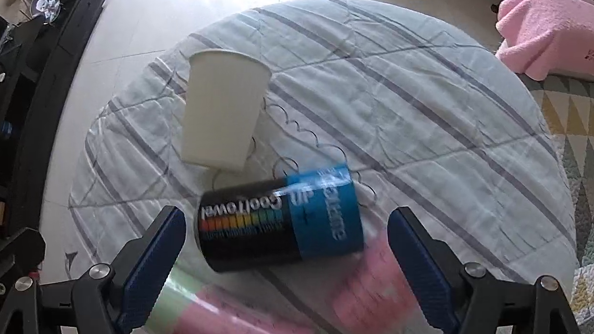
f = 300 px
Given a maximum jaw aperture of 10cm, is the white paper cup at pixel (222, 111) too wide to be grasped between the jaws?
No.
Compared with the pink cup at pixel (369, 293), which side is the green cap at pixel (228, 327) on in the image, left or right?
Left.
Does the white paper cup at pixel (222, 111) need to move down or up in the image so that it reaches the pink cup at pixel (369, 293)?
Down.
Is the white paper cup at pixel (222, 111) sitting left or right of the pink cup at pixel (369, 293) in the photo?
Left.
Is the white paper cup at pixel (222, 111) down or up from the green cap at pixel (228, 327), going by the image?
Up.
